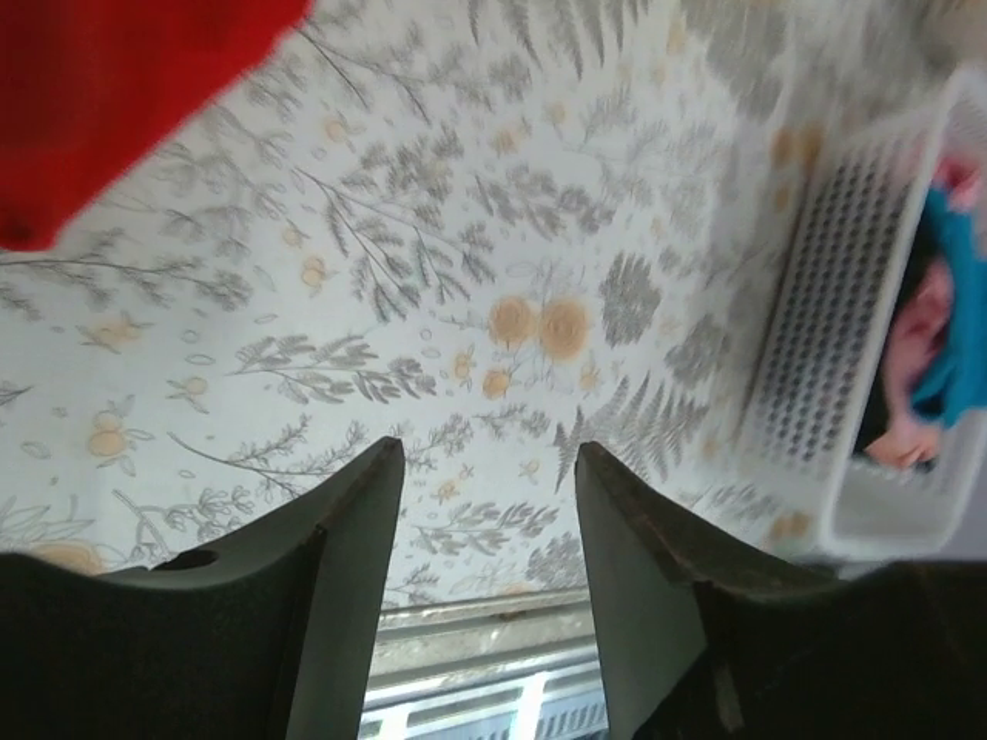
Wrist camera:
the blue garment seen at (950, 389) separation from fingertips:
40.5 centimeters
side offset from the jaws to the red cloth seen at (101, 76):
14.4 centimeters to the left
